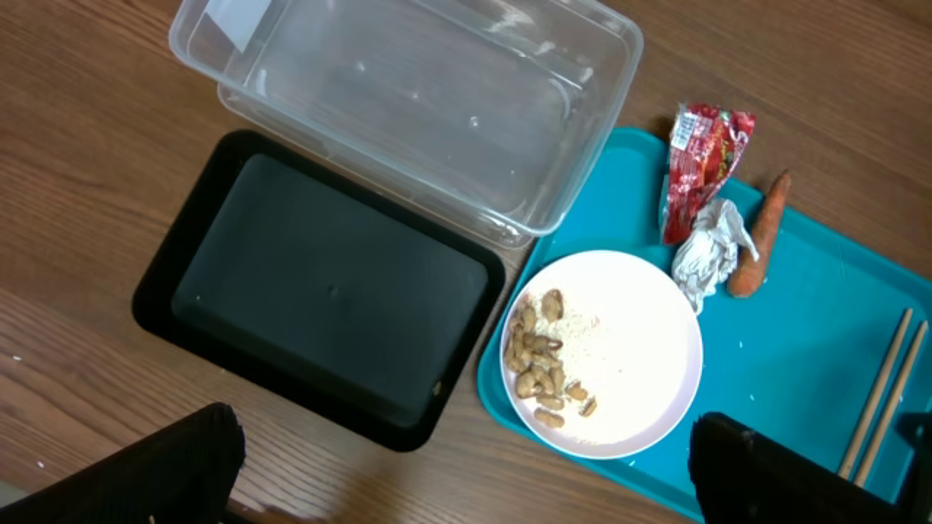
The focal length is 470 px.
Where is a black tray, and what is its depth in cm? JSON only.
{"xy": [309, 284], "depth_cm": 42.9}
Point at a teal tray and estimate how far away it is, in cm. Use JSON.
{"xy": [794, 341], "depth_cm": 45.9}
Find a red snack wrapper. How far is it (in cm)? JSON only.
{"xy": [714, 130], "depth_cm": 42.3}
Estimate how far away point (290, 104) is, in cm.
43.6
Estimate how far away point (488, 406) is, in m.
0.427
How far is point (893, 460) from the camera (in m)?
0.456
